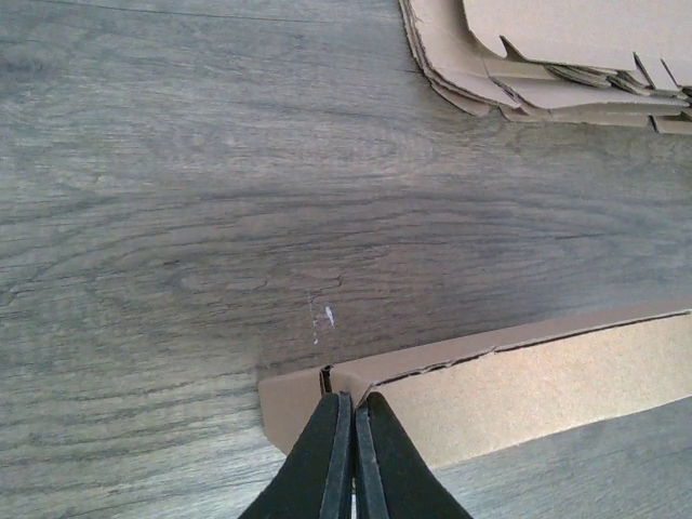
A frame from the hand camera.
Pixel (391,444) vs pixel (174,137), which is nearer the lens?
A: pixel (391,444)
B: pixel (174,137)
A
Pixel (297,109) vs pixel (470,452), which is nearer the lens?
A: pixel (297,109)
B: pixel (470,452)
B
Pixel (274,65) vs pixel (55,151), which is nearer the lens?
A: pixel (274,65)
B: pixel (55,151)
B
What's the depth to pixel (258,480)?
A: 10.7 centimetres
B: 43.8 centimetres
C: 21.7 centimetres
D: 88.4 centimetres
C
